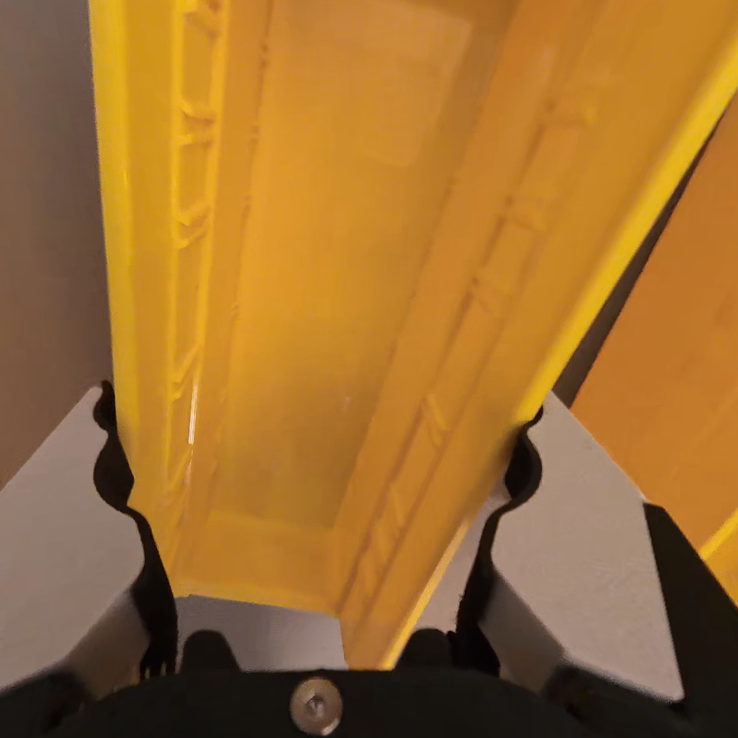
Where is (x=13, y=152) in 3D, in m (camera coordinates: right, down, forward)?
(-0.138, -0.082, 0.160)

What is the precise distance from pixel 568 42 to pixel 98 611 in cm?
15.4

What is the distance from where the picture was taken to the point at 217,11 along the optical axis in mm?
111

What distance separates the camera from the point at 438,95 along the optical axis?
0.531 feet

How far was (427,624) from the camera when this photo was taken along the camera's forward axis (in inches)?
12.64

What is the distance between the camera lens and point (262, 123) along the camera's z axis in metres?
0.16

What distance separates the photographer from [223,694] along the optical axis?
0.152 ft

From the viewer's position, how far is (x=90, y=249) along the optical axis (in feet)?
0.58

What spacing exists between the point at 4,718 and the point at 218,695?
2.7 cm

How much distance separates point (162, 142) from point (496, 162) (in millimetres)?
95

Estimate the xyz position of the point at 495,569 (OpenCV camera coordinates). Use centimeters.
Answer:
(1.9, 3.3, 7.0)

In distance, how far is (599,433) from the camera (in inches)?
8.05

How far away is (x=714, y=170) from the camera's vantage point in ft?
0.58

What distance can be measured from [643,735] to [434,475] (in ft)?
0.30

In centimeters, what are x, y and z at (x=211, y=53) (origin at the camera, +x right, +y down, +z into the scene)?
(-4.1, -7.8, 11.2)

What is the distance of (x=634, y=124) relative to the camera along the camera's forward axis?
93 mm
